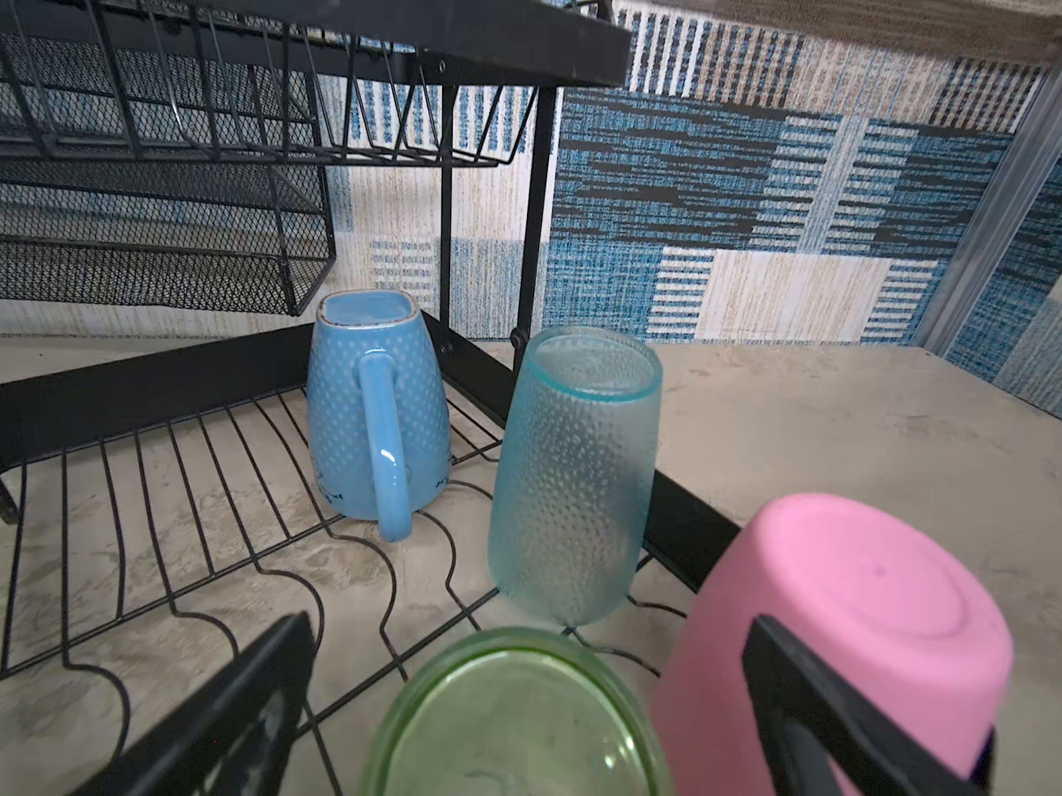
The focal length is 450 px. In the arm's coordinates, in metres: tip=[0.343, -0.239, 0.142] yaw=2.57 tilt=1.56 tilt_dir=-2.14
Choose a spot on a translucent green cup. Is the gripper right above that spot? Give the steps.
Translucent green cup: at (520, 717)
Where the gripper would land: (525, 673)
Gap right in the image: about -0.001 m
Gap up in the image: about -0.006 m
Image right, in the arm's axes = (cos(yaw), sin(yaw)) = (cos(2.57), sin(2.57)) = (-0.841, 0.541)
Image up, in the arm's axes = (-sin(yaw), cos(yaw)) = (-0.541, -0.841)
Move = gap right * image right + gap up * image up = -0.001 * (-0.841, 0.541) + (-0.006) * (-0.541, -0.841) = (0.004, 0.005) m
New position = tip + move = (0.343, -0.239) + (0.004, 0.005) = (0.347, -0.234) m
Distance to move = sqrt(0.004^2 + 0.005^2) = 0.006 m
Lined up (within 0.02 m)? 0.006 < 0.02, so yes
